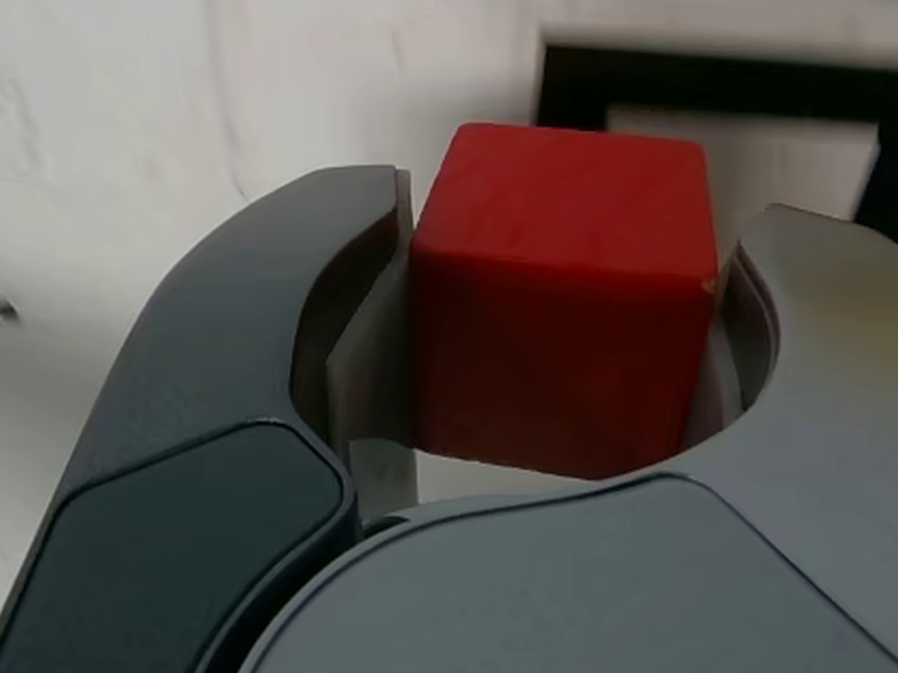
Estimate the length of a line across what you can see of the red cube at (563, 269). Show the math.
True size ≈ 5.2 cm
Edges: (545, 471), (576, 132)
Size in the image = sqrt((576 - 545)^2 + (471 - 132)^2) = 340 px
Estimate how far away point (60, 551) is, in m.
0.07
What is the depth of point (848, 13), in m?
0.17
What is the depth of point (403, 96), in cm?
20.2
